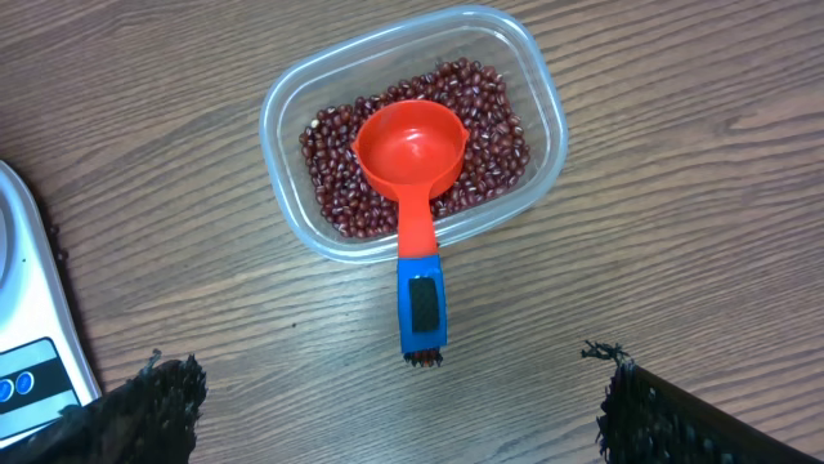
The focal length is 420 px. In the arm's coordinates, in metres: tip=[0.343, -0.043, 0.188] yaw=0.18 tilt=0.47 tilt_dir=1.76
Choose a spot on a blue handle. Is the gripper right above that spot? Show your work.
Blue handle: at (421, 294)
Going straight down, the gripper lands at: (409, 312)
Error right in the picture ≈ 0.006 m
Error up in the picture ≈ 0.008 m
Picture right, in the arm's axes = (cos(yaw), sin(yaw)) = (cos(0.18), sin(0.18)) = (0.984, 0.179)
Picture up, in the arm's axes = (-sin(yaw), cos(yaw)) = (-0.179, 0.984)
Move = error right × picture right + error up × picture up = 0.006 × (0.984, 0.179) + 0.008 × (-0.179, 0.984) = (0.004, 0.009) m
Target = tip + move = (0.343, -0.043) + (0.004, 0.009) = (0.347, -0.034) m
Length of the move = √(0.004² + 0.009²) = 0.010 m
Lined up (within 0.02 m)? 0.010 < 0.02, so yes
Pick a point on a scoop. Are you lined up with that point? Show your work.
Scoop: at (410, 141)
Going straight down, the gripper lands at: (409, 312)
Error right in the picture ≈ -0.002 m
Error up in the picture ≈ 0.098 m
Picture right, in the arm's axes = (cos(yaw), sin(yaw)) = (cos(0.18), sin(0.18)) = (0.984, 0.179)
Picture up, in the arm's axes = (-sin(yaw), cos(yaw)) = (-0.179, 0.984)
Move = error right × picture right + error up × picture up = -0.002 × (0.984, 0.179) + 0.098 × (-0.179, 0.984) = (-0.020, 0.096) m
Target = tip + move = (0.343, -0.043) + (-0.020, 0.096) = (0.323, 0.053) m
Length of the move = √((-0.020)² + 0.096²) = 0.098 m
Lined up (within 0.02 m)? 0.098 ≥ 0.02, so no
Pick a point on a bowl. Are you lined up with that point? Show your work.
Bowl: at (477, 32)
Going straight down, the gripper lands at: (409, 312)
Error right in the picture ≈ 0.036 m
Error up in the picture ≈ 0.151 m
Picture right, in the arm's axes = (cos(yaw), sin(yaw)) = (cos(0.18), sin(0.18)) = (0.984, 0.179)
Picture up, in the arm's axes = (-sin(yaw), cos(yaw)) = (-0.179, 0.984)
Move = error right × picture right + error up × picture up = 0.036 × (0.984, 0.179) + 0.151 × (-0.179, 0.984) = (0.008, 0.155) m
Target = tip + move = (0.343, -0.043) + (0.008, 0.155) = (0.351, 0.112) m
Length of the move = √(0.008² + 0.155²) = 0.155 m
Lined up (within 0.02 m)? 0.155 ≥ 0.02, so no
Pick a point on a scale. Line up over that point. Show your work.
Scale: at (46, 379)
Going straight down, the gripper lands at: (409, 312)
Error right in the picture ≈ -0.242 m
Error up in the picture ≈ -0.060 m
Picture right, in the arm's axes = (cos(yaw), sin(yaw)) = (cos(0.18), sin(0.18)) = (0.984, 0.179)
Picture up, in the arm's axes = (-sin(yaw), cos(yaw)) = (-0.179, 0.984)
Move = error right × picture right + error up × picture up = -0.242 × (0.984, 0.179) + (-0.060) × (-0.179, 0.984) = (-0.227, -0.102) m
Target = tip + move = (0.343, -0.043) + (-0.227, -0.102) = (0.116, -0.145) m
Length of the move = √((-0.227)² + (-0.102)²) = 0.249 m
Lined up before moving (within 0.02 m)? 0.249 ≥ 0.02, so no
